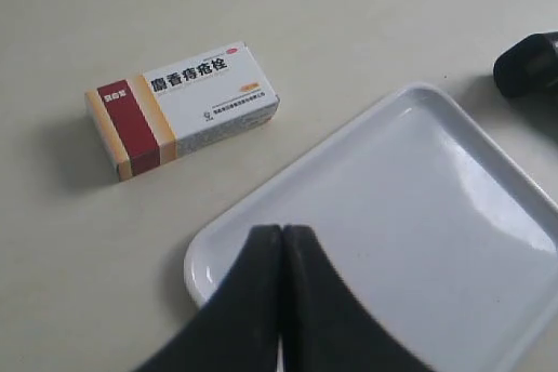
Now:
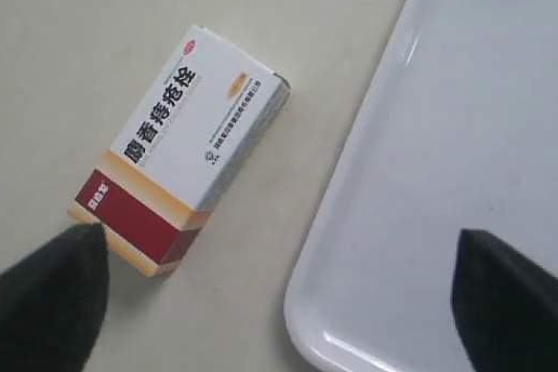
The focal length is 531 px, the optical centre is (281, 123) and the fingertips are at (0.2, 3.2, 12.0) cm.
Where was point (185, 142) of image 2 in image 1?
[195, 98]
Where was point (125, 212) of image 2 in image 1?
[128, 115]
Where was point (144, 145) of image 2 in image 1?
[167, 85]
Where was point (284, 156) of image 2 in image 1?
[245, 154]
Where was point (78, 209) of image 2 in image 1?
[95, 95]
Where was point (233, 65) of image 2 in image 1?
[253, 76]
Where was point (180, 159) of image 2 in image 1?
[185, 106]
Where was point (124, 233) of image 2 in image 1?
[118, 125]
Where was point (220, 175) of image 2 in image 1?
[205, 131]
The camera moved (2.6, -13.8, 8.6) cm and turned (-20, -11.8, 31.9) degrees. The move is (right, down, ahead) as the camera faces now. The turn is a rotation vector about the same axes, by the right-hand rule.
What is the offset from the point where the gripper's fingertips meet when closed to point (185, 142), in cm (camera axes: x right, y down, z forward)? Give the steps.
Same point in image 1: (195, 98)
Lens distortion: small
Without the rotation = (195, 98) rotated by (20, 11.8, -31.9) degrees = (246, -64)
Shift in y = -64 - 142 = -206 px
Pixels from centre = -64 - 123 = -187 px
Depth = (focal length * move down - pixels from centre * move ahead) / shift = (531 * (-13.8) - (-187) * 8.6) / (-206) = (-7327.8 - (-1608.2)) / (-206) = -5719.6 / (-206) = 27.8 cm
Right of the camera = (x - centre x) * depth / focal length = (185 - 281) * 27.8 / 531 = -5.0 cm
Down from the camera = (y - centre y) * depth / focal length = (142 - 123) * 27.8 / 531 = 1.0 cm
From the fingertips = (right, down, depth) - fingertips = (-5.0, 1.0, 27.8) - (0.2, 3.2, 12.0) = (-5.2, -2.2, 15.8) cm
Would the fingertips close on that exact spot? no
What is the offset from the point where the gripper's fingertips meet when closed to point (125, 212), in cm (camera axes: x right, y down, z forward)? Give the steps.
Same point in image 1: (128, 115)
Lens distortion: small
Without the rotation = (128, 115) rotated by (20, 11.8, -31.9) degrees = (201, -10)
Shift in y = -10 - 212 = -222 px
Pixels from centre = -10 - 123 = -133 px
Depth = (focal length * move down - pixels from centre * move ahead) / shift = (531 * (-13.8) - (-133) * 8.6) / (-222) = (-7327.8 - (-1143.8)) / (-222) = -6184 / (-222) = 27.9 cm
Right of the camera = (x - centre x) * depth / focal length = (125 - 281) * 27.9 / 531 = -8.2 cm
Down from the camera = (y - centre y) * depth / focal length = (212 - 123) * 27.9 / 531 = 4.7 cm
From the fingertips = (right, down, depth) - fingertips = (-8.2, 4.7, 27.9) - (0.2, 3.2, 12.0) = (-8.4, 1.5, 15.9) cm
Would the fingertips close on that exact spot? no
